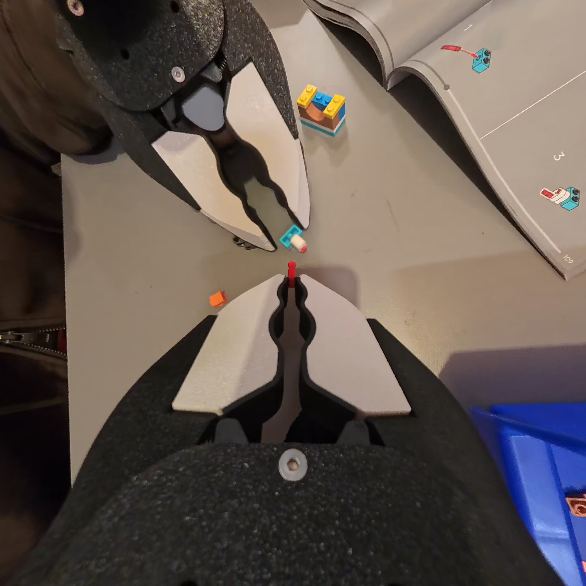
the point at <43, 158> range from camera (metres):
0.261
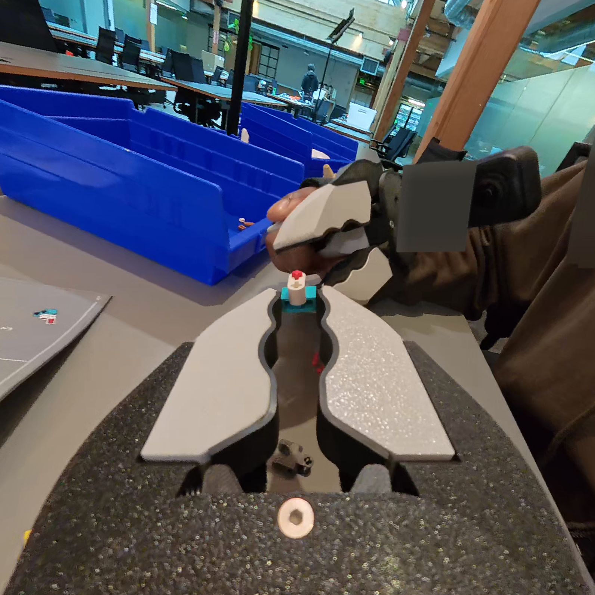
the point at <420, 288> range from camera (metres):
0.357
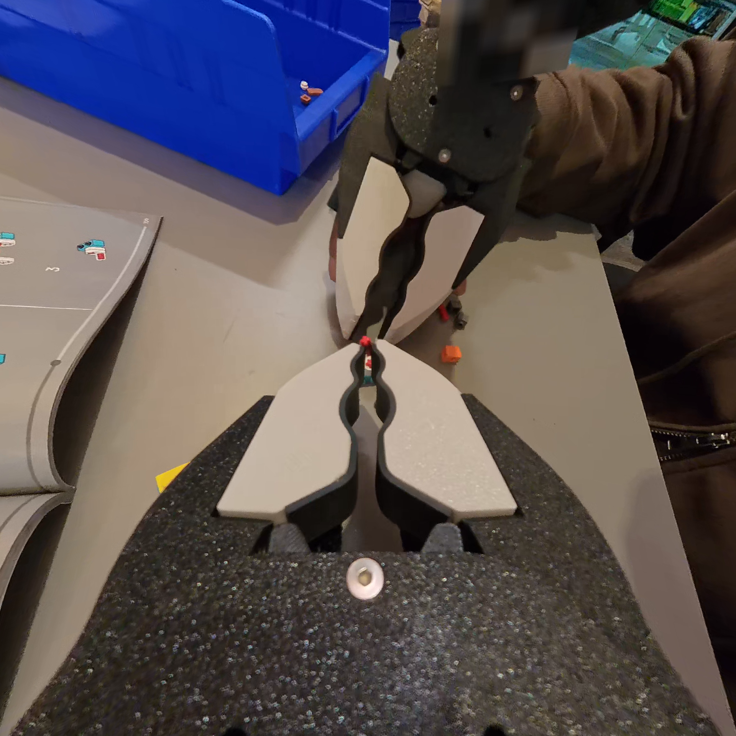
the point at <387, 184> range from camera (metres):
0.156
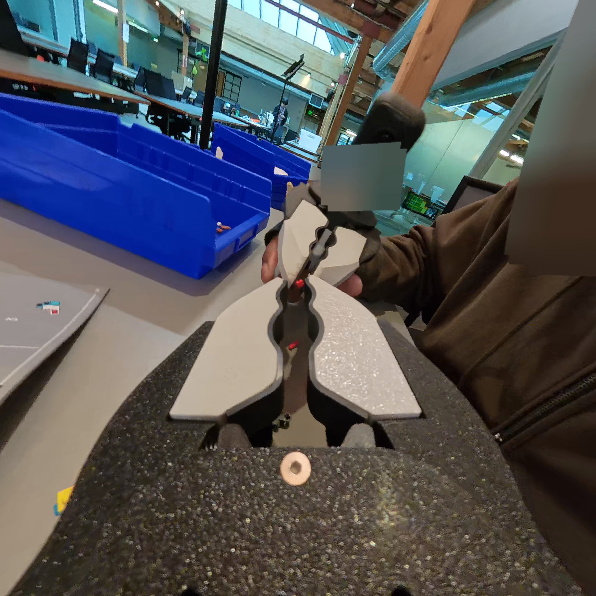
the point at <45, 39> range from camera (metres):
4.006
